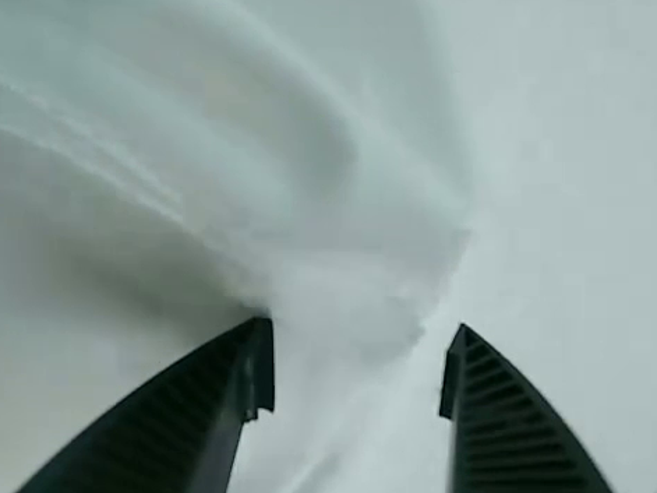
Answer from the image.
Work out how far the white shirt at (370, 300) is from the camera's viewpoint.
It's roughly 5.6in from the lens.
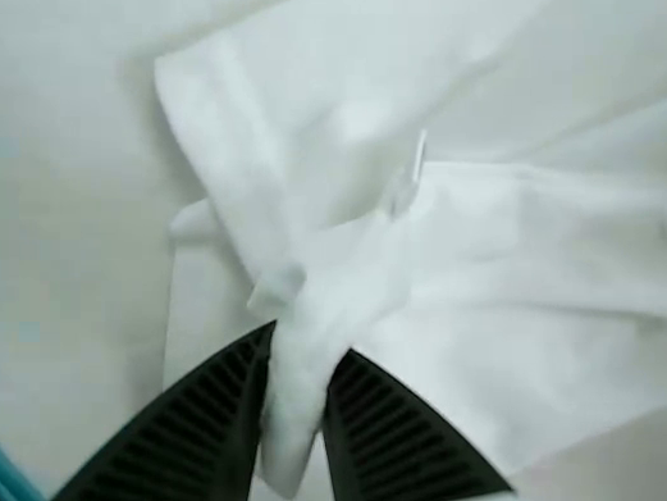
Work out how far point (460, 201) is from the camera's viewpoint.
It's roughly 5.8in from the lens.
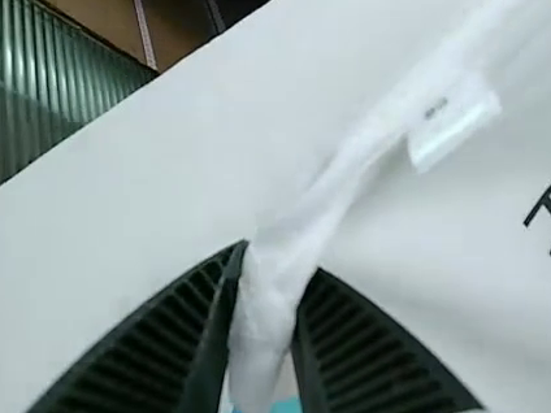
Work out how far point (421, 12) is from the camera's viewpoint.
It's roughly 13.9in from the lens.
